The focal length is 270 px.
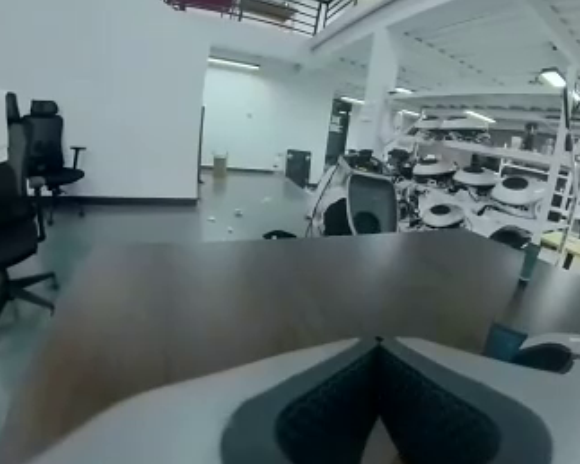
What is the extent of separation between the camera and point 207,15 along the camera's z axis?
12.731 ft

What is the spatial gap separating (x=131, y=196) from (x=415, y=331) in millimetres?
3605

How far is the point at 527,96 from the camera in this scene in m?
1.148

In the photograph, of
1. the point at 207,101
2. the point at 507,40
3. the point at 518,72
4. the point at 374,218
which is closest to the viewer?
the point at 374,218

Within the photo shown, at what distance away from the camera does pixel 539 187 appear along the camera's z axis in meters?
1.215

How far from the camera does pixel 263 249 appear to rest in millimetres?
650

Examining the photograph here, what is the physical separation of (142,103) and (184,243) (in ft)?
10.167

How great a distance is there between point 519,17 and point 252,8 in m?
4.376

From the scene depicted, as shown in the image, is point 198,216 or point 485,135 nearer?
point 485,135

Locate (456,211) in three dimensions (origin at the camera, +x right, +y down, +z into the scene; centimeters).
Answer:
(140.8, -16.3, 201.0)

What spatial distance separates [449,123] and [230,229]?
2319 mm

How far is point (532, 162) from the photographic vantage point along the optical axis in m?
1.186

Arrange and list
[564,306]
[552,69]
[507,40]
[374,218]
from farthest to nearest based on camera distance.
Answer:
1. [507,40]
2. [552,69]
3. [374,218]
4. [564,306]

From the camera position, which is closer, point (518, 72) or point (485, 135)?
point (485, 135)

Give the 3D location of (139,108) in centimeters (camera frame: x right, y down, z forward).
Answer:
(-179.7, -133.8, 294.9)

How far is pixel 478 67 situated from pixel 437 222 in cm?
311.3

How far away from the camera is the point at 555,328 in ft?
1.080

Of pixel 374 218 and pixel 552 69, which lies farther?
pixel 552 69

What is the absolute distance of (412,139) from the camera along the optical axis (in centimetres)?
215.7

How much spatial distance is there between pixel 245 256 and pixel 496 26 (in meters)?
3.327

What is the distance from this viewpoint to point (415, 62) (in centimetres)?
364.8

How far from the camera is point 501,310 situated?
1.336 ft

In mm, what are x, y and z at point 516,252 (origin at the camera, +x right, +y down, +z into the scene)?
(741, 87, 699)
